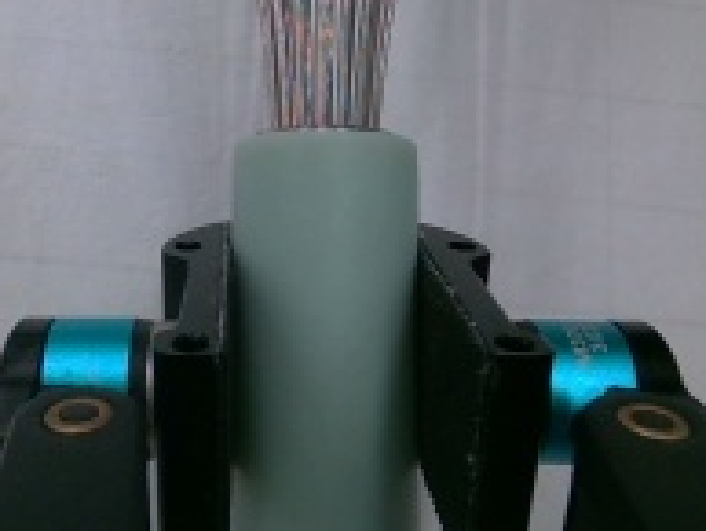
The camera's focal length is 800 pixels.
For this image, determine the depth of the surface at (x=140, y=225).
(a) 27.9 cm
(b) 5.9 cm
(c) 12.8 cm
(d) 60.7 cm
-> c
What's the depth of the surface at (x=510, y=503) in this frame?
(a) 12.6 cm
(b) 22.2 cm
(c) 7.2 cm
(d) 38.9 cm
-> c
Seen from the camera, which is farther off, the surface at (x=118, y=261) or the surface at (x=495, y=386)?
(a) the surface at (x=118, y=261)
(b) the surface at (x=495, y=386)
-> a
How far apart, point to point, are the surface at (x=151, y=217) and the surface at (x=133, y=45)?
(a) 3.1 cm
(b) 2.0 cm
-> a
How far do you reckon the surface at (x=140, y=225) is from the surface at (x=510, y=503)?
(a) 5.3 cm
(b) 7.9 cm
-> b
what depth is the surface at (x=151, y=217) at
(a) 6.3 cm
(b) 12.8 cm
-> b
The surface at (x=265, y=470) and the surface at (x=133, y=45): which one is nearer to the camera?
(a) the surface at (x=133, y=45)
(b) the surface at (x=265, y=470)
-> b
